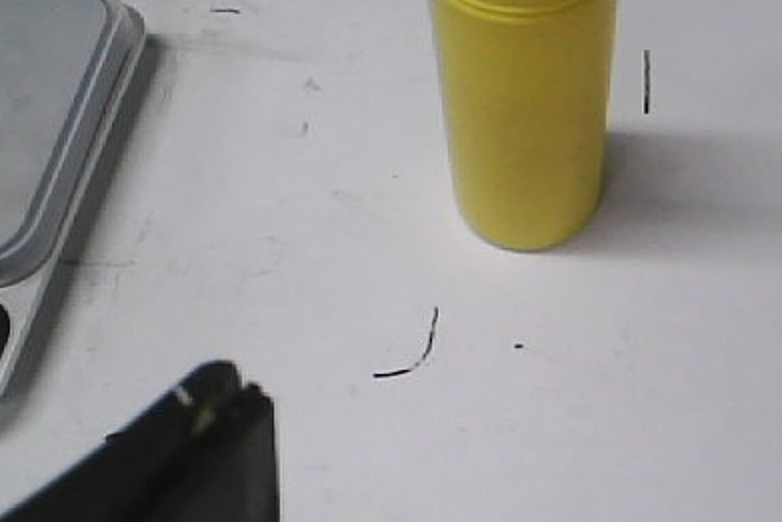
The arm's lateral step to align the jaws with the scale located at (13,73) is 22 cm left.
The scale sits 41 cm from the camera.
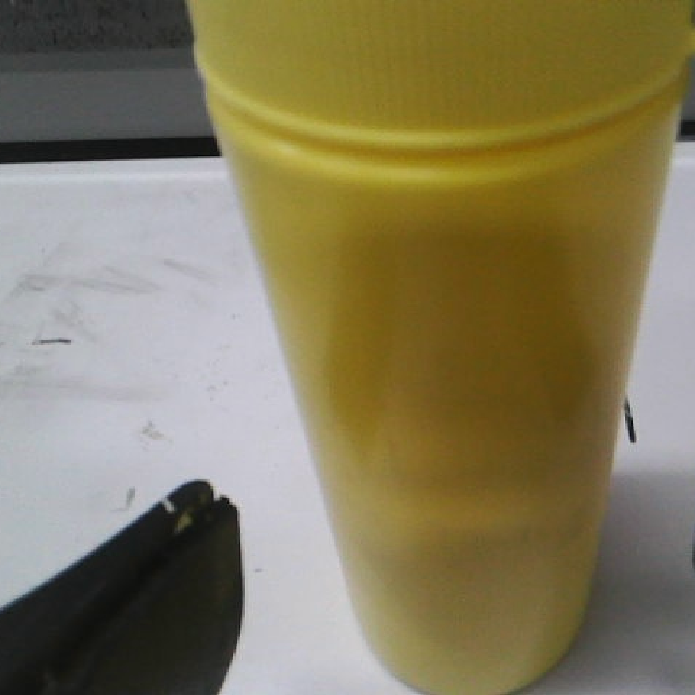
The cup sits 7 cm from the camera.
